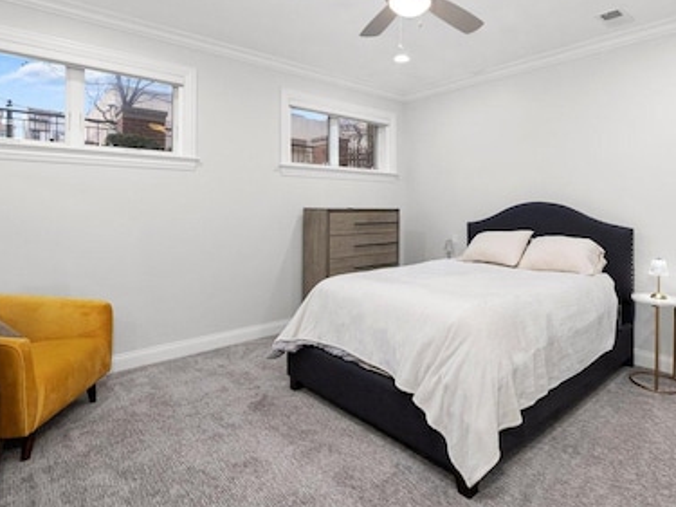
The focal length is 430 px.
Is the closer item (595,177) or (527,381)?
(527,381)

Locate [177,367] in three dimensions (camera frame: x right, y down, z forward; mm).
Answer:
(-1174, 850, 3731)

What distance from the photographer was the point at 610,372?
9.53 feet

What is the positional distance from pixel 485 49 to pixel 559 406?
2966mm

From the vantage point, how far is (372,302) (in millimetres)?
2519

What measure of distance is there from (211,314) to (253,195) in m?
1.11

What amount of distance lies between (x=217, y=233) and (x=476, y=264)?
230 cm

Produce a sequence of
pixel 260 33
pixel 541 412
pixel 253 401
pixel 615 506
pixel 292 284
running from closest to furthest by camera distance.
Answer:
pixel 615 506 < pixel 541 412 < pixel 253 401 < pixel 260 33 < pixel 292 284

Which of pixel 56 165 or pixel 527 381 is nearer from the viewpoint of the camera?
pixel 527 381

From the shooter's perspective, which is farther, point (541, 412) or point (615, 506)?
point (541, 412)

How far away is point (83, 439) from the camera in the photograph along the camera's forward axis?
272 cm

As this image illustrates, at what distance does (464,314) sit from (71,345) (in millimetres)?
2322

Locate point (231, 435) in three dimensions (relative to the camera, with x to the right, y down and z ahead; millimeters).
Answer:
(-541, 985, 2637)

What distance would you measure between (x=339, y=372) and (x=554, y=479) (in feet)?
4.15

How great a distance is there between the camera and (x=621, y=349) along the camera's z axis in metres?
2.96

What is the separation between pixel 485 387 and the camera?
73.6 inches

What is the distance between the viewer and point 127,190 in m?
3.64

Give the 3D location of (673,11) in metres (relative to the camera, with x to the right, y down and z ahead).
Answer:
(2.41, -1.74, 2.59)

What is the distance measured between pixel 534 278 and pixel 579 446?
1.10 metres

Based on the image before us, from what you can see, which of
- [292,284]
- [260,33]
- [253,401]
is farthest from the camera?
[292,284]

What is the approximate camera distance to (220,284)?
413 cm

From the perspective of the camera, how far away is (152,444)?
8.56 feet

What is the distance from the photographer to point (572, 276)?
9.54 ft
